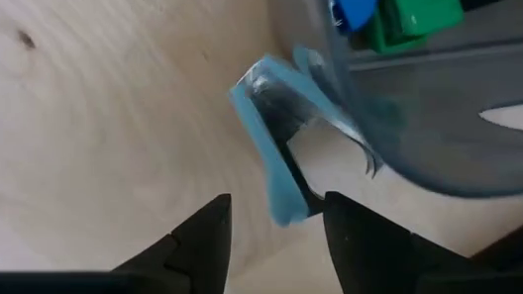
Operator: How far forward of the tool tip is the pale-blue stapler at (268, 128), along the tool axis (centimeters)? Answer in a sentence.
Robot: Moving straight along its axis, the tool tip reaches the level of the pale-blue stapler at (268, 128) after 1.6cm.
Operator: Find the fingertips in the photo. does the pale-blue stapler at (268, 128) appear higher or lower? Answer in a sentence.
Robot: The pale-blue stapler at (268, 128) is higher in the photo.
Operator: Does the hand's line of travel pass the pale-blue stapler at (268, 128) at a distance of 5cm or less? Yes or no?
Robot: Yes.
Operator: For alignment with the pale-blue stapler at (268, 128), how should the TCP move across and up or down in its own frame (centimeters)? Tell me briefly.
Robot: Shift 0.2cm left and 2.3cm up.
